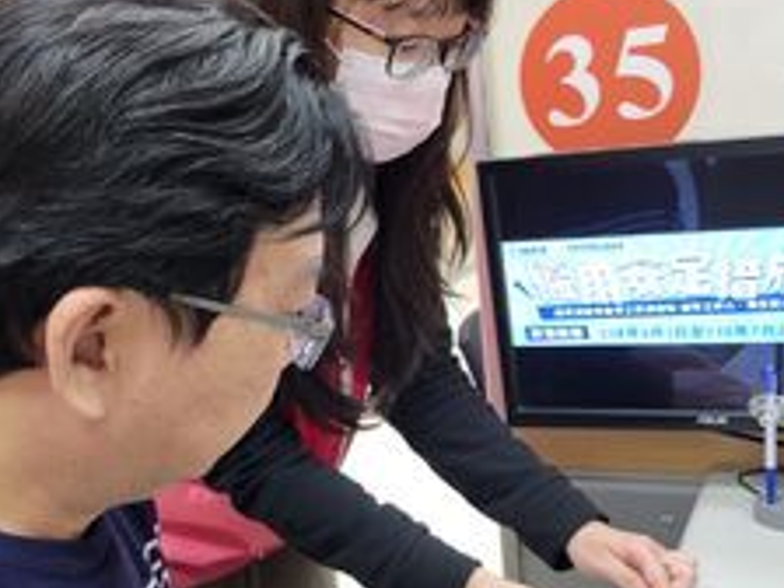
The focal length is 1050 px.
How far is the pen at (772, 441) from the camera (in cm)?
100.4
